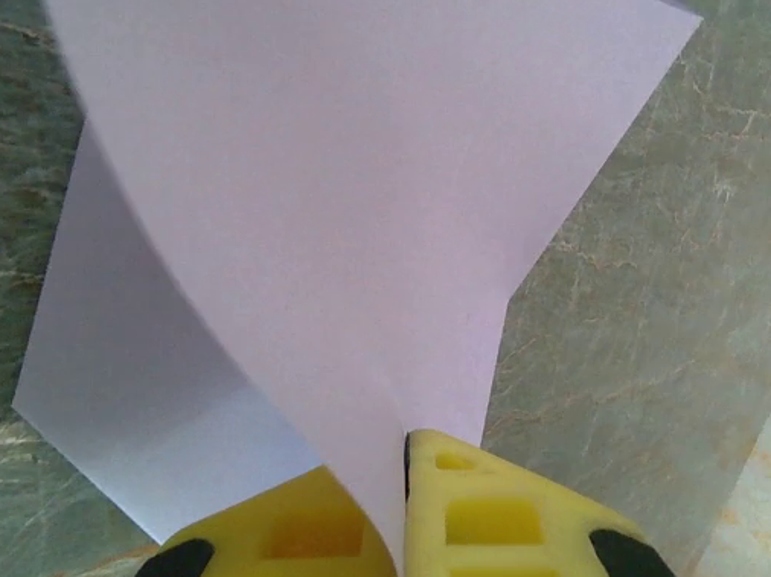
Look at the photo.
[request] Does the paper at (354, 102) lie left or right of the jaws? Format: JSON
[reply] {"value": "left"}
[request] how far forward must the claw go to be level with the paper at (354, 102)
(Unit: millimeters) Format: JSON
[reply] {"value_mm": 31}
